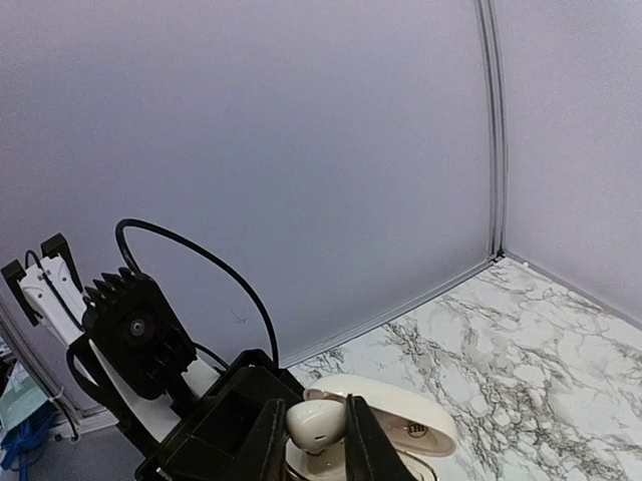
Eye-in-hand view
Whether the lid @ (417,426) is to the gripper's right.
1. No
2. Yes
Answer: 2
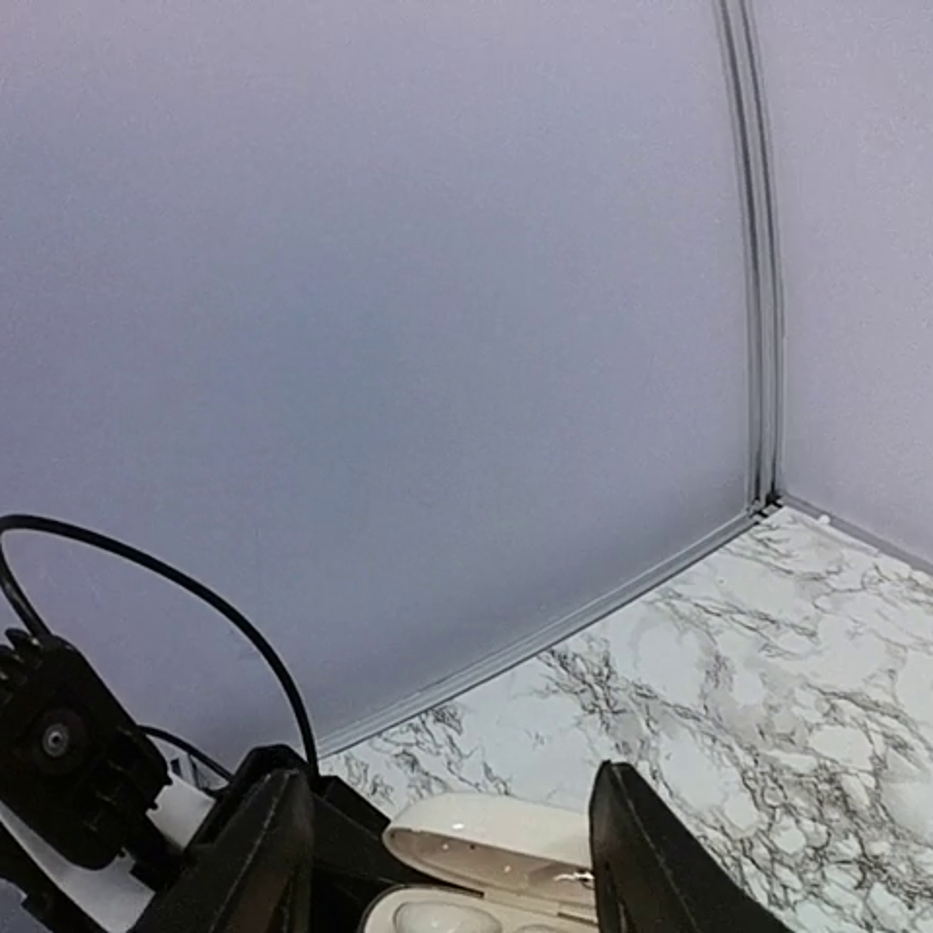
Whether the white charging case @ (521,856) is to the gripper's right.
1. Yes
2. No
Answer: 1
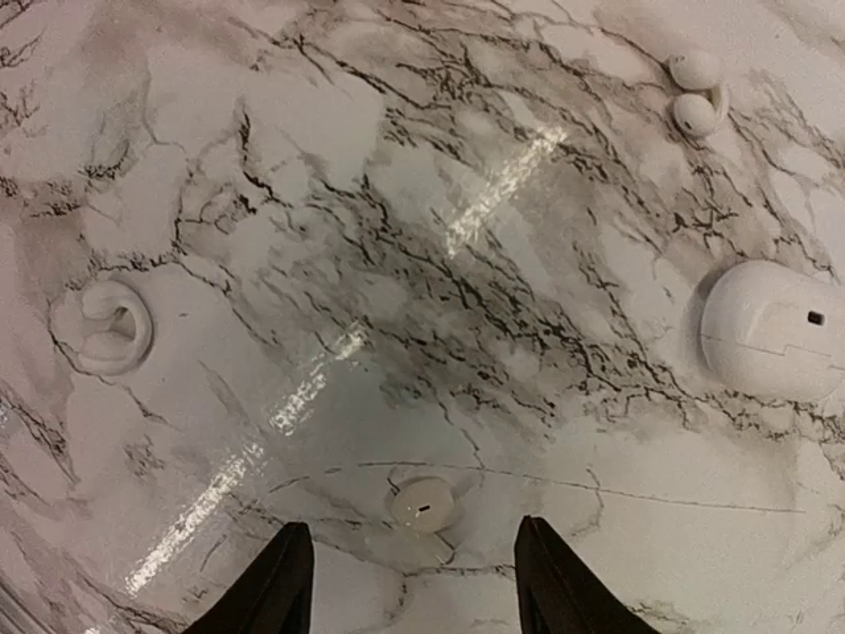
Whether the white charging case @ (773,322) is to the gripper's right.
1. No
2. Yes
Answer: 2
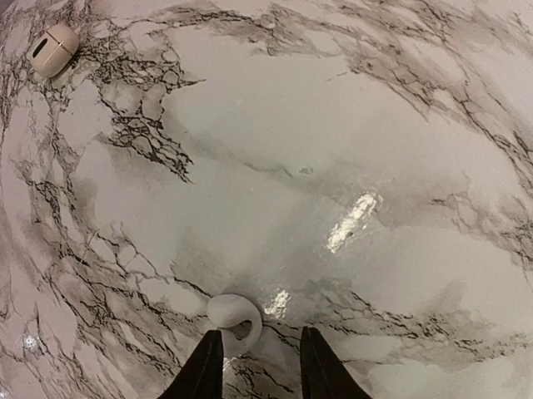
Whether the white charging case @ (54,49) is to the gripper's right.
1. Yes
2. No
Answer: 2
